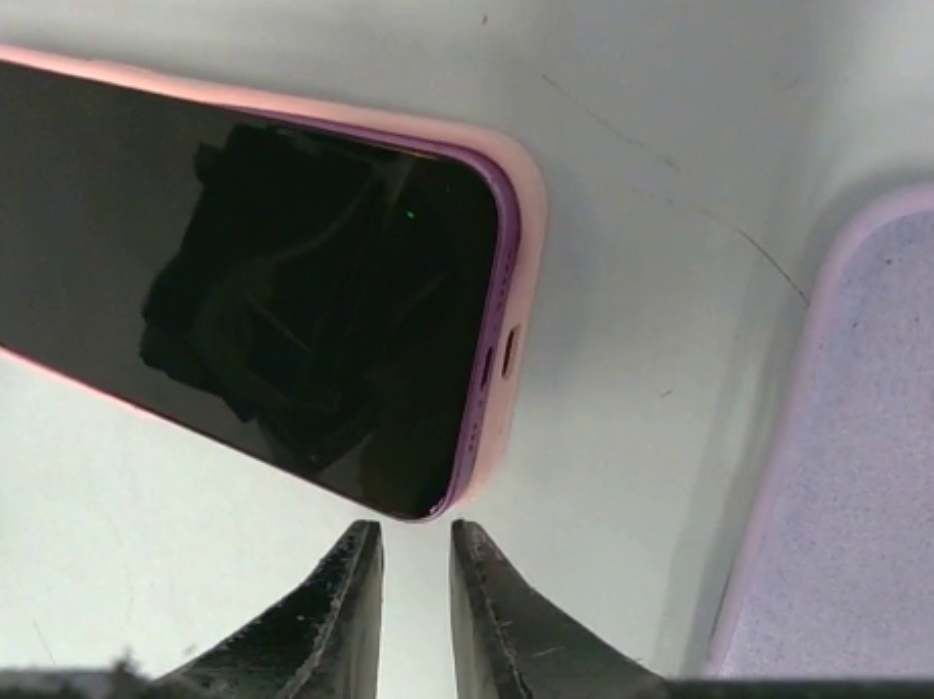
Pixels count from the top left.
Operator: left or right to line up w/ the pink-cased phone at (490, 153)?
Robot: With respect to the fingers, the pink-cased phone at (490, 153) is located on the right.
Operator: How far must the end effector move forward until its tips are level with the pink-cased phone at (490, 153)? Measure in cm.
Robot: To be level with the pink-cased phone at (490, 153), the gripper must still advance 4.8 cm.
